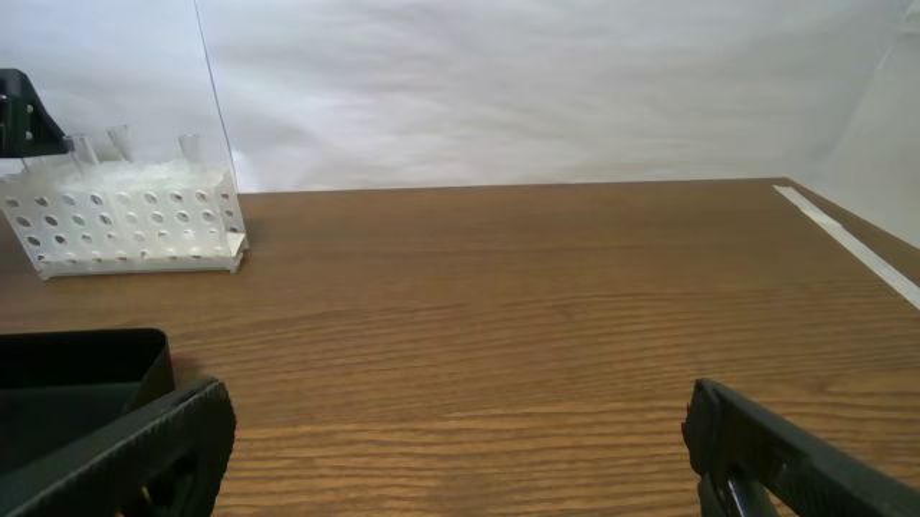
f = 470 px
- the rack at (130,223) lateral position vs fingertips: Left: 12.6 inches
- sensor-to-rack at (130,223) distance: 16.7 inches
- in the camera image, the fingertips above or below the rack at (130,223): Below
